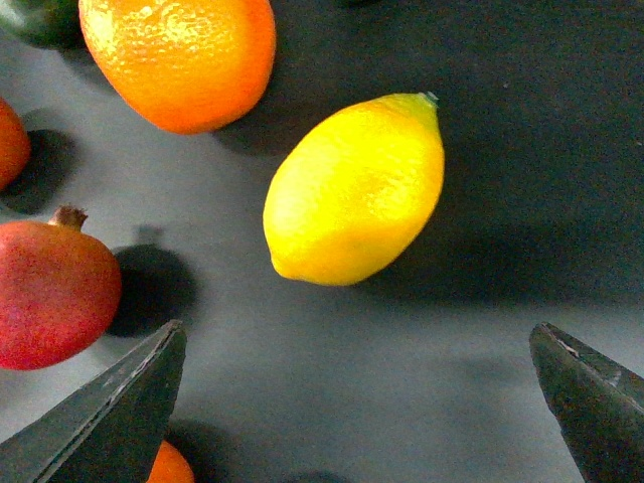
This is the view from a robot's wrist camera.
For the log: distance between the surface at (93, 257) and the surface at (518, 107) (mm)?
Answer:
225mm
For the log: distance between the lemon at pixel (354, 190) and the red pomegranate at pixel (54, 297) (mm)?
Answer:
154mm
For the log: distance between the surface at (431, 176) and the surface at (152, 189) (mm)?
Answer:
178mm
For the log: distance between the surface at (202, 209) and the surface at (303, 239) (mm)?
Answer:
106mm
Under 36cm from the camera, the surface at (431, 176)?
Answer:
Yes
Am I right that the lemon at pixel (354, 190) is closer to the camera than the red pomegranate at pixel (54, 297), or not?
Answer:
Yes
